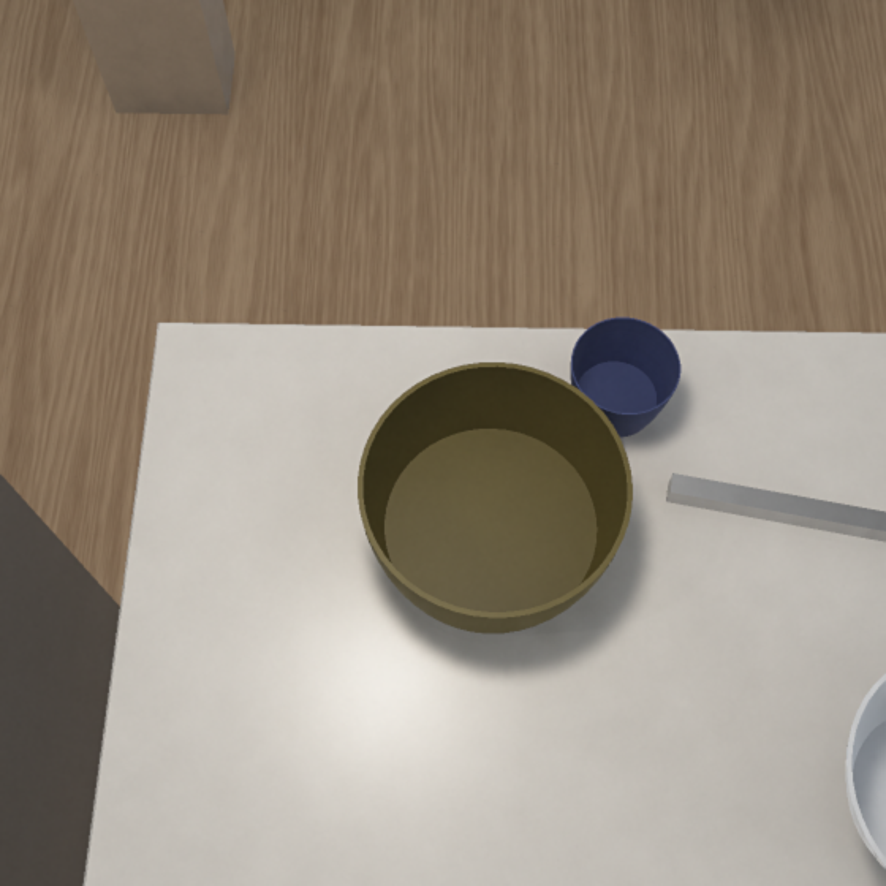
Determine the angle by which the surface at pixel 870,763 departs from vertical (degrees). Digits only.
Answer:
90
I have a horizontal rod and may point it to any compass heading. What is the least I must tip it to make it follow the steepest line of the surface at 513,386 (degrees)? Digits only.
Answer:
85
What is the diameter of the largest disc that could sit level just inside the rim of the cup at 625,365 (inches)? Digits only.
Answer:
3.0
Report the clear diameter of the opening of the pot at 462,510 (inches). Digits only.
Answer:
6.9
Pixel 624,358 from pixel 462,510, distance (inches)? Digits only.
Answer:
6.9
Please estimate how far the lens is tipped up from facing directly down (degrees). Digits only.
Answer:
24
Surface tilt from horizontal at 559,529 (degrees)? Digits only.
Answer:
0
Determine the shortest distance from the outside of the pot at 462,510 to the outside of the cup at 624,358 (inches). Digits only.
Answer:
0.4
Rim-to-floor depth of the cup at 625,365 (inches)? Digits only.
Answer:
2.1
